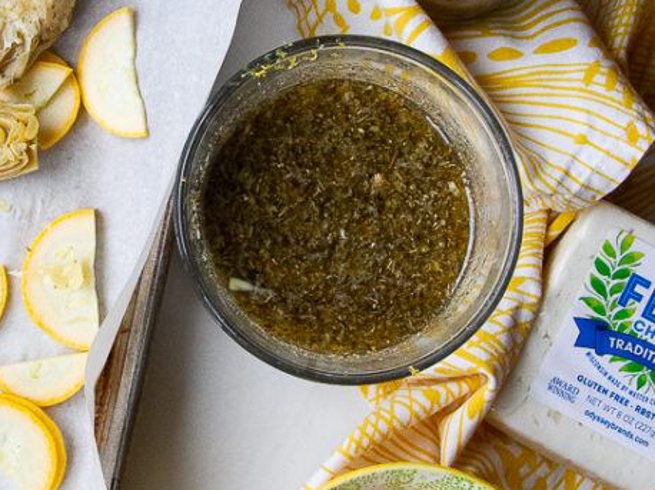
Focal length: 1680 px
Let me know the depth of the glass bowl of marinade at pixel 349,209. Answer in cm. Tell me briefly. Roughly 59.3 cm from the viewpoint.
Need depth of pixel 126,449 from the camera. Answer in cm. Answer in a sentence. I'd estimate 63.1 cm.
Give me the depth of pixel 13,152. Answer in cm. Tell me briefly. About 60.0 cm.
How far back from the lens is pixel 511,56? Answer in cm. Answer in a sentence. The camera is 61.6 cm from pixel 511,56.
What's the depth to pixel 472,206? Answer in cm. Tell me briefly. Somewhere near 60.2 cm.
